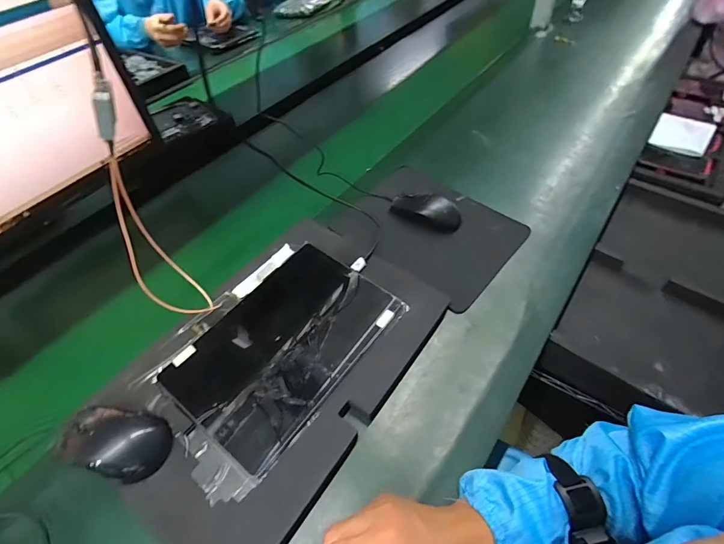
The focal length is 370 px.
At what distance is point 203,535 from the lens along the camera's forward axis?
1.104ft

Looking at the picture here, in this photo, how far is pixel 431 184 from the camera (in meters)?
0.772

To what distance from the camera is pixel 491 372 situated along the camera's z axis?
45.1 centimetres

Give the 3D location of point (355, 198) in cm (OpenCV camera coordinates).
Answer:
(-1.1, -12.1, 62.0)

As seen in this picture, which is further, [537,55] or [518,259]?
[537,55]

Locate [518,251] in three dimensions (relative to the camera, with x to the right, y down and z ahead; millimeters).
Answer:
(231, -30, 553)

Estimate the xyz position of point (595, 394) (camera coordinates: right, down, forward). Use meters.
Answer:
(0.329, 0.172, 0.527)

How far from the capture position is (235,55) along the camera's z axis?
3.312 feet

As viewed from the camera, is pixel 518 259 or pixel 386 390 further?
pixel 518 259

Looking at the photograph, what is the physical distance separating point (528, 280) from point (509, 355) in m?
0.122

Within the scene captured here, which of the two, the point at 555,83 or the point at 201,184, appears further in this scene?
the point at 555,83

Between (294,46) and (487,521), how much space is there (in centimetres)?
128.7

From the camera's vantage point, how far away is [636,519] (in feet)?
1.069

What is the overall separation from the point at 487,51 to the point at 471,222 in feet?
1.767

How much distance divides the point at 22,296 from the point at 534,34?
1.240 meters

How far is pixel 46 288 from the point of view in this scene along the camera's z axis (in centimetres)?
63.1

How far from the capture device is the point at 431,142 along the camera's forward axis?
77.7cm

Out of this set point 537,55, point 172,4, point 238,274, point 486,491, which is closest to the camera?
point 486,491

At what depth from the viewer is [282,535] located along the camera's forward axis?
34.6cm

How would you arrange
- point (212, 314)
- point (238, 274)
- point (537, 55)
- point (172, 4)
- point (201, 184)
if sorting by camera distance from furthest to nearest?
point (172, 4)
point (537, 55)
point (201, 184)
point (238, 274)
point (212, 314)

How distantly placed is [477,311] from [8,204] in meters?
0.703

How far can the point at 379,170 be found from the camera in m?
0.746

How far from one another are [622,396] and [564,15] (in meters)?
1.024
